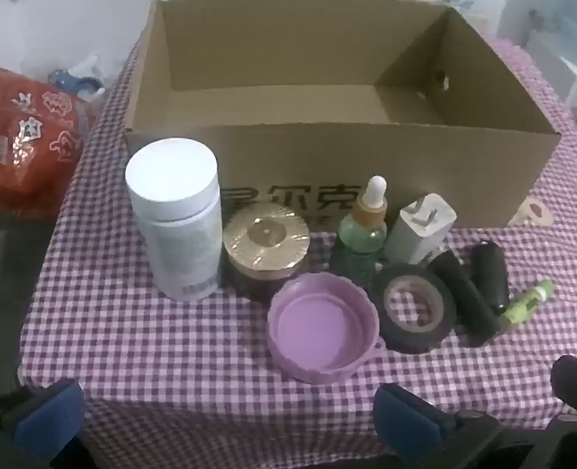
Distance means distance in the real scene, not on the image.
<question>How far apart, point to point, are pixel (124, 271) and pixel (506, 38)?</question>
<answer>From pixel (124, 271) to pixel (506, 38) it is 118.8 cm.</answer>
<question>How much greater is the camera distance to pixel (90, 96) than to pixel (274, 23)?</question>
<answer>The depth offset of pixel (90, 96) relative to pixel (274, 23) is 57.8 cm.</answer>
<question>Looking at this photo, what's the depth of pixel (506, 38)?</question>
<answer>The distance from the camera to pixel (506, 38) is 106.4 cm.</answer>
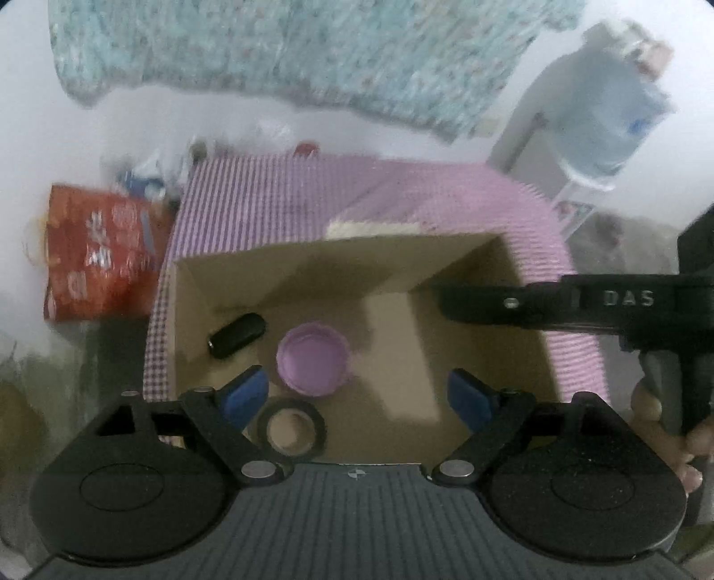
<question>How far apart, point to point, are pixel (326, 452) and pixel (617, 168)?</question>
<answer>From pixel (326, 452) to pixel (617, 168) it is 105.7 cm.</answer>
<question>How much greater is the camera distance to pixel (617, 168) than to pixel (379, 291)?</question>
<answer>The depth offset of pixel (617, 168) relative to pixel (379, 291) is 36.5 cm.</answer>
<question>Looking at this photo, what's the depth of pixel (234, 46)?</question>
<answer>The distance from the camera to pixel (234, 46) is 58.7 cm.</answer>
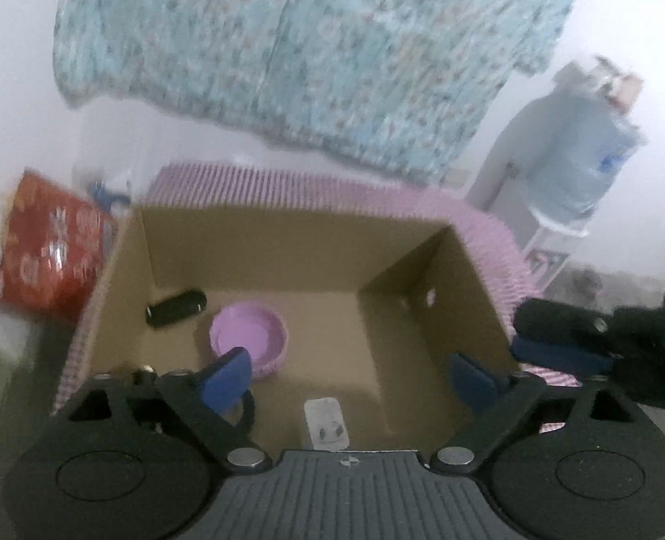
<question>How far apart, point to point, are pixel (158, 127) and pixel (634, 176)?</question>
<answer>From pixel (158, 127) to pixel (634, 176) it is 170.2 cm.</answer>
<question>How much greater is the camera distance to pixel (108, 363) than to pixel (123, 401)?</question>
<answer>The depth offset of pixel (108, 363) relative to pixel (123, 401) is 11.6 cm.</answer>
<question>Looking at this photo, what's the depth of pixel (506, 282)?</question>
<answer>The distance from the camera to pixel (506, 282) is 44.6 cm.</answer>
